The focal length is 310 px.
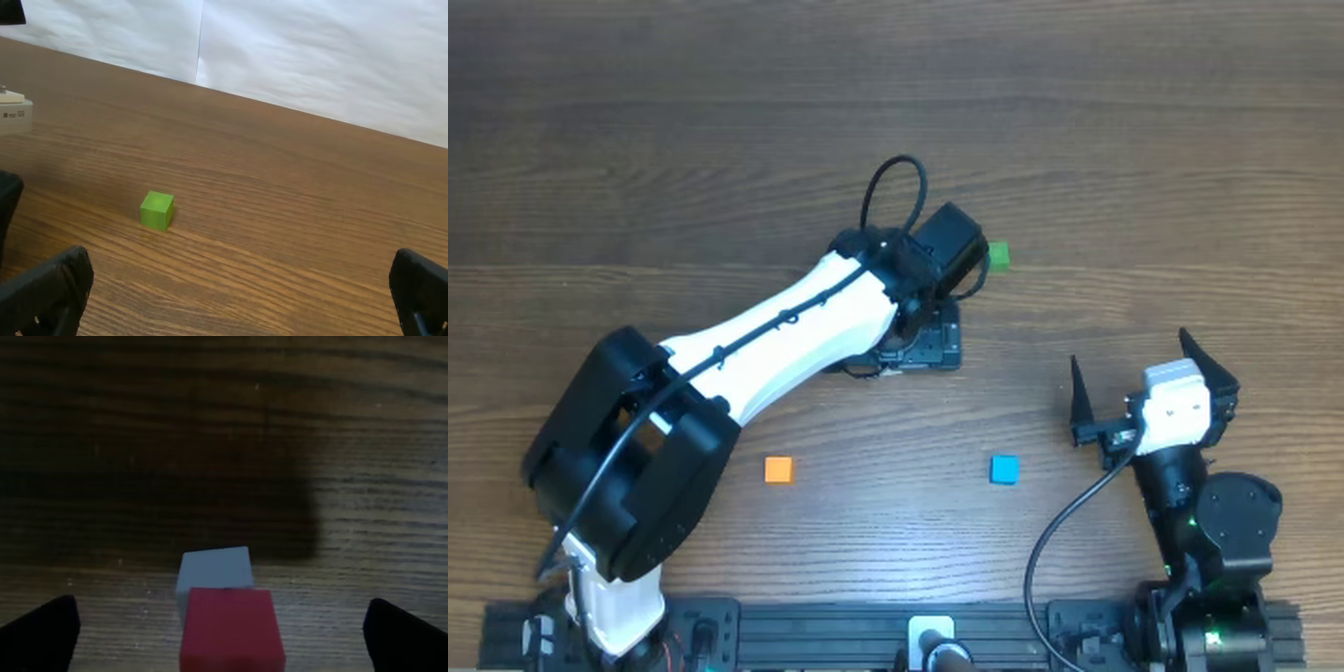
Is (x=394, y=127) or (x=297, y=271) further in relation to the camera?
(x=394, y=127)

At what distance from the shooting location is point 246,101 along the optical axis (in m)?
0.610

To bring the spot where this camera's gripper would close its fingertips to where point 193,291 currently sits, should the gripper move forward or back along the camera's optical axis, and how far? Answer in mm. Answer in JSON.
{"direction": "forward", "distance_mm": 163}

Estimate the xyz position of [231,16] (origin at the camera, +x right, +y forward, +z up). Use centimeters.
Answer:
(1.5, 55.9, 27.7)

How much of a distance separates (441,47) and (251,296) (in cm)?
51.4

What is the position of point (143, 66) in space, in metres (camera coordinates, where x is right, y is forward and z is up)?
(-0.171, 0.662, 0.218)

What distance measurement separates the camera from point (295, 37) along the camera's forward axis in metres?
0.548

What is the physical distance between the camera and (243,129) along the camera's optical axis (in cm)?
51.2

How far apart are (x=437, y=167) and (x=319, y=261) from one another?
0.347 meters

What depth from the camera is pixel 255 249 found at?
1.014ft

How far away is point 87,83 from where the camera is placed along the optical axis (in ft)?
1.886

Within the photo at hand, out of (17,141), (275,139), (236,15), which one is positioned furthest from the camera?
(236,15)

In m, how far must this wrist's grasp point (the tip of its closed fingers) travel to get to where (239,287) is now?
0.188

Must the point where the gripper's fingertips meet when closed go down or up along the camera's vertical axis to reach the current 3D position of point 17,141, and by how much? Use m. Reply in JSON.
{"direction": "up", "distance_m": 0.066}

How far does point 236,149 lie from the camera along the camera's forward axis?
46.0cm

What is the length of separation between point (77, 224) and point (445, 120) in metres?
0.624

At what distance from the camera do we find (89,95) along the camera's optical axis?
0.538 meters

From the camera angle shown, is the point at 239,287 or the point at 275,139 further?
the point at 275,139

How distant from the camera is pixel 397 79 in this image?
0.535 meters

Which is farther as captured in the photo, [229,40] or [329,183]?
[229,40]

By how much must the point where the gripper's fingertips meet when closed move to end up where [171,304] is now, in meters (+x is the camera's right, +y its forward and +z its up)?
(-0.048, 0.152, -0.080)

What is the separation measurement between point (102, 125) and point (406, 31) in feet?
1.682

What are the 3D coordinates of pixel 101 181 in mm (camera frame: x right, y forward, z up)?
(-143, 365, -16)

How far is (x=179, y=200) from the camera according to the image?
356 mm

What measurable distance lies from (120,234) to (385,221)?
0.309 metres

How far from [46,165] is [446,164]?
622 millimetres

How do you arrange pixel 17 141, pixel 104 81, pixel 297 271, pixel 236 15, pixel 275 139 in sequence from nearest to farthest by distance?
pixel 297 271 < pixel 17 141 < pixel 275 139 < pixel 236 15 < pixel 104 81
